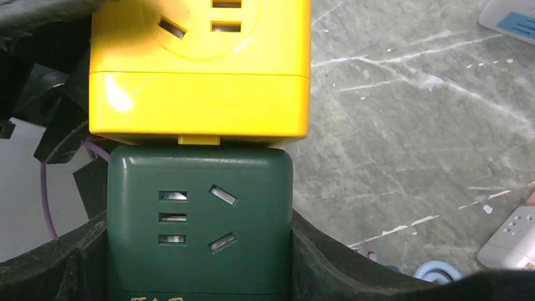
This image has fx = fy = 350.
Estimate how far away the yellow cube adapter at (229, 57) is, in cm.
9.2
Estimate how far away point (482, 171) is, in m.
0.301
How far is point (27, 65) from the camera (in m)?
0.172
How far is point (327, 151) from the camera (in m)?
0.345
